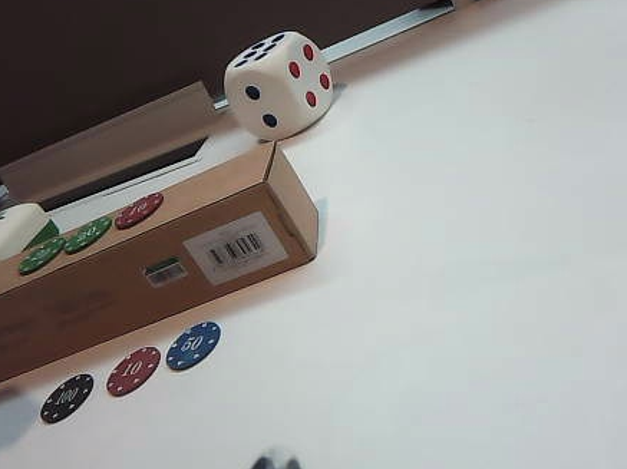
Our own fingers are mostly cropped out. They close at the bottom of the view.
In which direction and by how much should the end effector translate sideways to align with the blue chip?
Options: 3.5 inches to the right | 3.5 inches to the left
3.5 inches to the left
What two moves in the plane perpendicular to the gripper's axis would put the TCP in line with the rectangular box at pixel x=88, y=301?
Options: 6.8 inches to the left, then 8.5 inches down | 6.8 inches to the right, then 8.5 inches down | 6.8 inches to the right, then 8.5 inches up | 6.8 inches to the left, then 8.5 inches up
6.8 inches to the left, then 8.5 inches down
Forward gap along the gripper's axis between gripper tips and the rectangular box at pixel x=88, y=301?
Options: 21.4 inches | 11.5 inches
11.5 inches
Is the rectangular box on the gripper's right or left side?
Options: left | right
left
